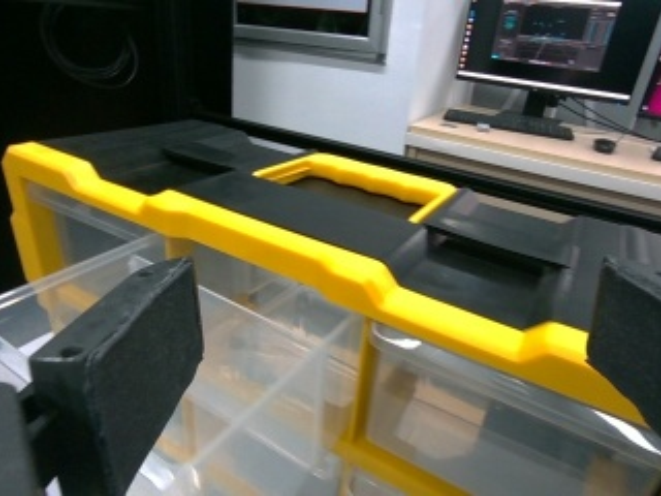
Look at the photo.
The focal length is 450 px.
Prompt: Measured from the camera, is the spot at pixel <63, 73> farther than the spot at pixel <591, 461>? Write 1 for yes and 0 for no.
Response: 1

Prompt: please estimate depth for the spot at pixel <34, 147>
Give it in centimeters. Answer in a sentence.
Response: The depth is 28.2 cm.

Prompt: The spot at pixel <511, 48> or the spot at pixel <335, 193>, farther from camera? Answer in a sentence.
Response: The spot at pixel <511, 48>, it's more distant.

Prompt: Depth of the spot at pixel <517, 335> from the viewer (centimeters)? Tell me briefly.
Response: About 15.9 cm.

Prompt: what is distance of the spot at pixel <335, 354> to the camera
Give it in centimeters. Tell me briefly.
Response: 18.8 cm.

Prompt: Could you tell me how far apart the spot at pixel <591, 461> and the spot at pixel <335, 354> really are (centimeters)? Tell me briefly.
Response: Around 10.6 cm.

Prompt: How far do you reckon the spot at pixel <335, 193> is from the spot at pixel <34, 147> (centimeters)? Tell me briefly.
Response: Best guess: 18.7 cm.

